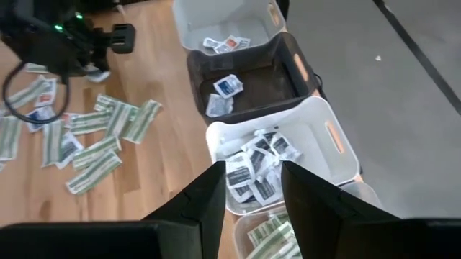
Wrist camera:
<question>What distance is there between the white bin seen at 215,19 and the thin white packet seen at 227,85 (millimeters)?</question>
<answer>~169 mm</answer>
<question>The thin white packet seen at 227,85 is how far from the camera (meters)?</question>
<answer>~0.456 m</answer>
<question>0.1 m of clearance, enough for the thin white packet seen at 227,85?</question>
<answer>yes</answer>
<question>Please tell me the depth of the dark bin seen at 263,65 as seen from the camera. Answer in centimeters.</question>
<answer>~48.0 cm</answer>
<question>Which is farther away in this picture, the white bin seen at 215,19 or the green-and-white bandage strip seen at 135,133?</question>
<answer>the white bin</answer>
